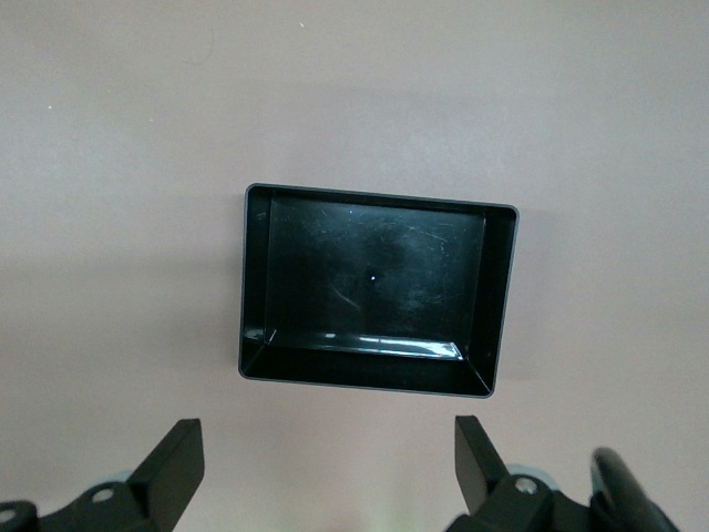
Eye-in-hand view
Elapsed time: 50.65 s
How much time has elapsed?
The elapsed time is 50.65 seconds.

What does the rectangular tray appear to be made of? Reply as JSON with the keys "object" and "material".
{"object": "tray", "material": "plastic"}

Estimate the distance between the camera and pixel (x=233, y=147). In cm, please.
58 cm

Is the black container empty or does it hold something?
Empty

Say the depth of pixel (x=44, y=394). In cm, please.
65 cm

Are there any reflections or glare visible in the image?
Yes, bright light reflects off the inside lower wall of the black tray.

